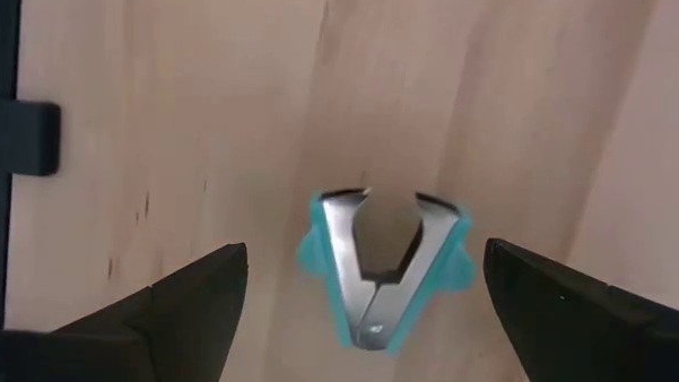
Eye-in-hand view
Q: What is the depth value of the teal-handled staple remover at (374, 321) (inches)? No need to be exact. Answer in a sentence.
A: From the look of it, the teal-handled staple remover at (374, 321) is 4 inches from the camera.
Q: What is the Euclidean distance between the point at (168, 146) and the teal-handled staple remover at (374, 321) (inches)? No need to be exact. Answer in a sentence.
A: distance from the point at (168, 146) to the teal-handled staple remover at (374, 321) is roughly 3 inches
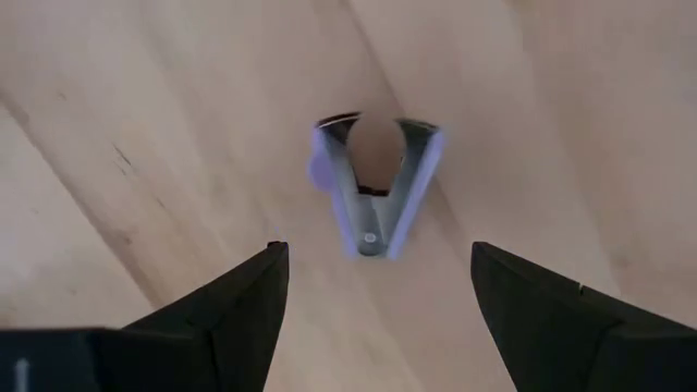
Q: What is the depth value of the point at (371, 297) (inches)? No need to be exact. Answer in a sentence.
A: From the look of it, the point at (371, 297) is 6 inches from the camera.
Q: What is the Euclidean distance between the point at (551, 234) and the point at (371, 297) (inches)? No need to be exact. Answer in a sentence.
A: distance from the point at (551, 234) to the point at (371, 297) is roughly 3 inches
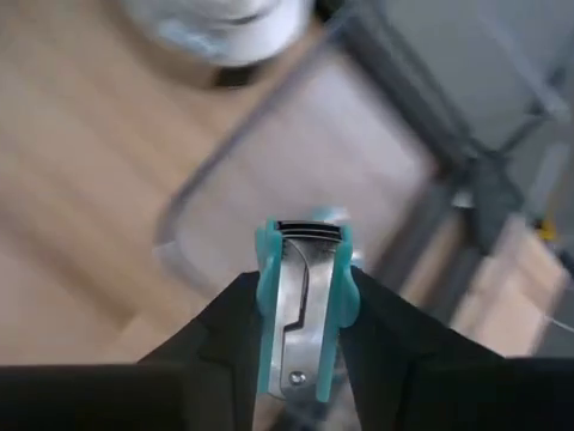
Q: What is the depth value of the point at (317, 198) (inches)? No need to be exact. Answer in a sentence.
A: From the look of it, the point at (317, 198) is 11 inches from the camera.
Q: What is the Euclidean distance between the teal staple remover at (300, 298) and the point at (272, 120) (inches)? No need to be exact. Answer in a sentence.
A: distance from the teal staple remover at (300, 298) to the point at (272, 120) is roughly 8 inches
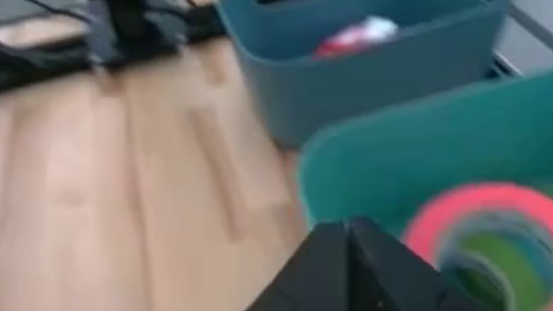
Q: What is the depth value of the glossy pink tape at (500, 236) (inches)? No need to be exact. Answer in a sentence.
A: From the look of it, the glossy pink tape at (500, 236) is 15 inches from the camera.
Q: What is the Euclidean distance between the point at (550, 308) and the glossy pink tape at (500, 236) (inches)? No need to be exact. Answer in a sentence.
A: distance from the point at (550, 308) to the glossy pink tape at (500, 236) is roughly 3 inches
